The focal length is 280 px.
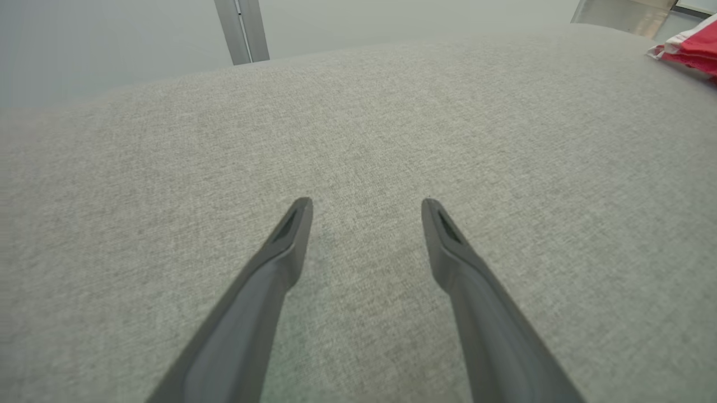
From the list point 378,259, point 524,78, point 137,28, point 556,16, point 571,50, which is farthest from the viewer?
point 556,16

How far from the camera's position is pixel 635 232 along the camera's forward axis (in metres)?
0.124

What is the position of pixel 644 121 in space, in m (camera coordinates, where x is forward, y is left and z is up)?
(0.195, -0.215, 0.053)

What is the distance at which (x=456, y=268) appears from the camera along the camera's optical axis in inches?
2.99

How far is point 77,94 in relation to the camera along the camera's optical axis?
1.483 feet

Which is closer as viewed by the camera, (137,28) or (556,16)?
(137,28)

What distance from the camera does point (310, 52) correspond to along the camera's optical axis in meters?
0.582

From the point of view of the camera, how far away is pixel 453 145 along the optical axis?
6.36 inches

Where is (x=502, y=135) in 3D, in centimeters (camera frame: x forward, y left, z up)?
(17.1, -9.1, 3.5)

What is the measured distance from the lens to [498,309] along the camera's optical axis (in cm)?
6.3

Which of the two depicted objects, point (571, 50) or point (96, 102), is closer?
point (96, 102)

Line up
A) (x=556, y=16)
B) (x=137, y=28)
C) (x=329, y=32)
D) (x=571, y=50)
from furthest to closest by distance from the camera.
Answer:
(x=556, y=16), (x=329, y=32), (x=137, y=28), (x=571, y=50)

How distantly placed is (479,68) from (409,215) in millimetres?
200

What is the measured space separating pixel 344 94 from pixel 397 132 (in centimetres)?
6.3

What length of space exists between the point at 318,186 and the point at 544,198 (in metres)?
0.113

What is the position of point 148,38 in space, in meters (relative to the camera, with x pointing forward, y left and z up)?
(0.451, 0.362, 0.264)

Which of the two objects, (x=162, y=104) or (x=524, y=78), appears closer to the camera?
(x=162, y=104)

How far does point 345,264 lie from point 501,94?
18.8 centimetres

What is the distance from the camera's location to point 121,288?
0.098 meters

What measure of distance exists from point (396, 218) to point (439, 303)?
0.040 metres

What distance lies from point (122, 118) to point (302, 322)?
0.197 meters

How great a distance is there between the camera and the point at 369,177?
0.464ft

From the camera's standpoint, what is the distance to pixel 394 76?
0.232 meters
